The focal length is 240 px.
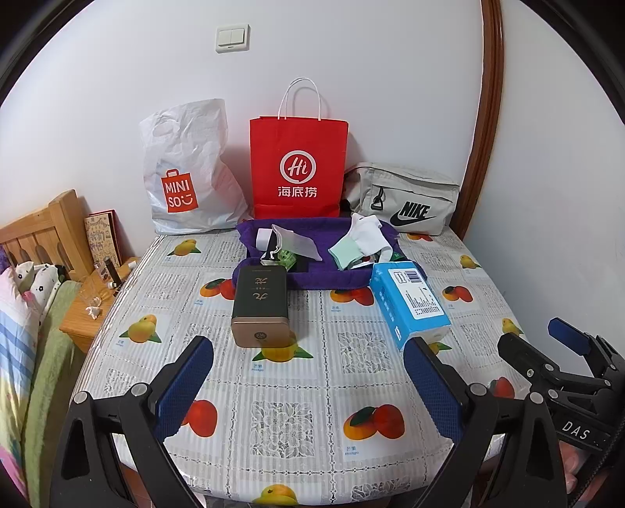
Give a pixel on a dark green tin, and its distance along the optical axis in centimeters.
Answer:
(259, 305), 33.1 centimeters

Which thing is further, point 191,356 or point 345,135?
point 345,135

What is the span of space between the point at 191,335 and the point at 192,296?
89mm

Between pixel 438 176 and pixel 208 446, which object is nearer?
pixel 208 446

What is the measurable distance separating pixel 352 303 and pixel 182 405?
0.379 metres

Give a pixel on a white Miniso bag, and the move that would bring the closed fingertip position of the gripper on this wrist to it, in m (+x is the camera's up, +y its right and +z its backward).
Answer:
(183, 172), offset (0.248, -0.267, -0.302)

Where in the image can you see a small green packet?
[287,257]

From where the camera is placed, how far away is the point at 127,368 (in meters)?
0.277

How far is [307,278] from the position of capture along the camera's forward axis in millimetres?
426

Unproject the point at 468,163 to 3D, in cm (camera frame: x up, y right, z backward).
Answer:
(38.6, 57.1, -65.1)

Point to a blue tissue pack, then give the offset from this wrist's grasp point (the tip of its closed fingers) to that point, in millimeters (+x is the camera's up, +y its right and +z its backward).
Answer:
[410,303], offset (-15, 164, -228)

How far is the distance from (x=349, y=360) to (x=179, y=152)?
0.511 metres

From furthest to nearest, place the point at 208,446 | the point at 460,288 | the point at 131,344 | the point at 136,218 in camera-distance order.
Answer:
the point at 136,218
the point at 460,288
the point at 131,344
the point at 208,446

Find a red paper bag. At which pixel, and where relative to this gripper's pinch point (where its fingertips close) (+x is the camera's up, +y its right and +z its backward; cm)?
[298, 167], offset (28.2, -2.3, -40.5)

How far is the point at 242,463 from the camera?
21.2 cm

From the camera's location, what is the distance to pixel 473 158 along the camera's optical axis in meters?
0.622

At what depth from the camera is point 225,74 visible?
45.0cm

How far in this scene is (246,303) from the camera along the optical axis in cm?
33.1

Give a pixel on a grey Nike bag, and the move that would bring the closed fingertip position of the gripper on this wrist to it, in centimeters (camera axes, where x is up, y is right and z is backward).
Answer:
[406,199], offset (22.7, 26.1, -45.2)

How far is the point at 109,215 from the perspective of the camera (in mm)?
621

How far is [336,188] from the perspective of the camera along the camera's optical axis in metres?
0.574

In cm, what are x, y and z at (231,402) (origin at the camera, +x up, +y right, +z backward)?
(-17.4, -10.2, -27.4)

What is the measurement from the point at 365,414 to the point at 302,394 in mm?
91
